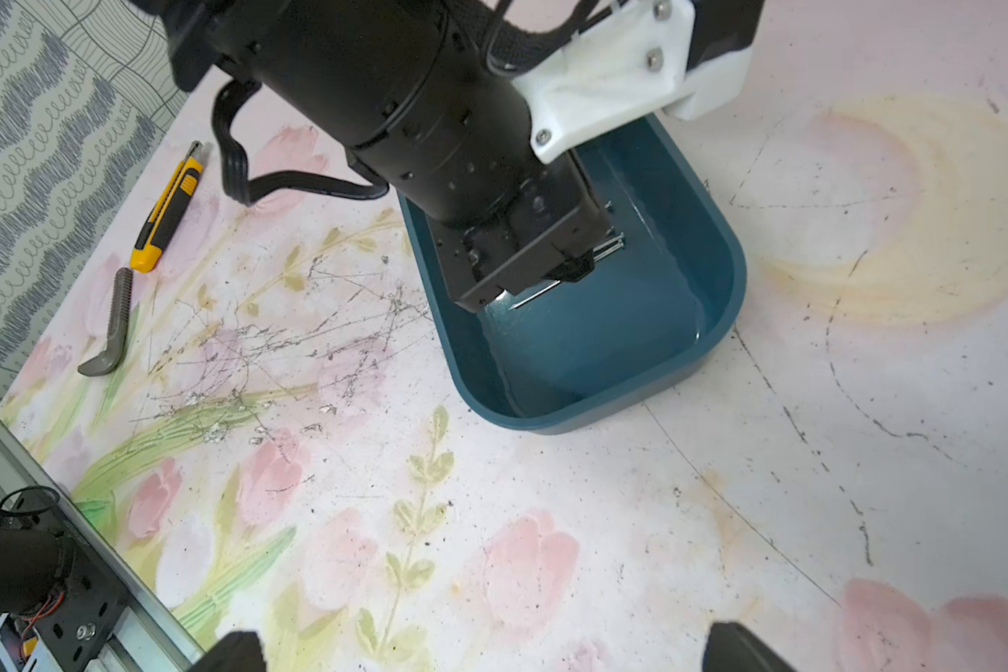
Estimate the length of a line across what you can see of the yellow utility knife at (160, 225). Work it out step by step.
Physical span ≈ 15.7 cm
Endpoints: (137, 271), (202, 145)
Apparent span = √((202 - 137)² + (271 - 145)²) = 142 px
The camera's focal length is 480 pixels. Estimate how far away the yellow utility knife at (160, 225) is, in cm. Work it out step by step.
Distance = focal length × physical span / apparent span = 480 × 15.7 / 142 = 53.1 cm
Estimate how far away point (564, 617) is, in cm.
27.9
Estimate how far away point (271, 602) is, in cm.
35.3
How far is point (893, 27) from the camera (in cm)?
31.9
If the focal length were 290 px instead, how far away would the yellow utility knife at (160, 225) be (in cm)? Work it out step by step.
Distance = focal length × physical span / apparent span = 290 × 15.7 / 142 = 32.1 cm
